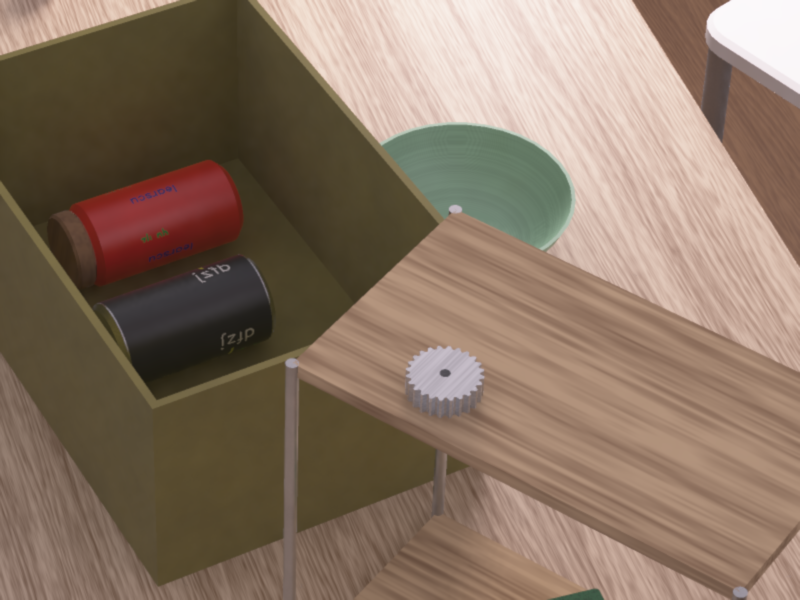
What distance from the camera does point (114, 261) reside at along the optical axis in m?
2.278

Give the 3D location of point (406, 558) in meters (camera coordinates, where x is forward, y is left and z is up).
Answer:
(2.116, -0.004, -0.177)

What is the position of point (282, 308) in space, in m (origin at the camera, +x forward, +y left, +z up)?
(2.307, 0.088, -0.006)

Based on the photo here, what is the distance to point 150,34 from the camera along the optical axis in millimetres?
2304

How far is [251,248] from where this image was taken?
2.355 meters

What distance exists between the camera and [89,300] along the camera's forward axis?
90.79 inches

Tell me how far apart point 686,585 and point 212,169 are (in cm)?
48.9

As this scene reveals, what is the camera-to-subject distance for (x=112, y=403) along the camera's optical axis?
206.0 centimetres

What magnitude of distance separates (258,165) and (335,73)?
0.514ft

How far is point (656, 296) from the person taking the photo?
2.334 metres

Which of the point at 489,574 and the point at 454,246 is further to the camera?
the point at 489,574

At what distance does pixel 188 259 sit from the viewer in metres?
2.343

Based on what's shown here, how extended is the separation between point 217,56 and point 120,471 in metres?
0.401

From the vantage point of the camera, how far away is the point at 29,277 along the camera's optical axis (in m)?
2.139

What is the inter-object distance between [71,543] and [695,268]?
0.542m

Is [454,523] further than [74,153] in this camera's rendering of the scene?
No

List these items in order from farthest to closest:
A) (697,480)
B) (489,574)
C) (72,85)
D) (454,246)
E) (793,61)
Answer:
1. (793,61)
2. (72,85)
3. (489,574)
4. (454,246)
5. (697,480)
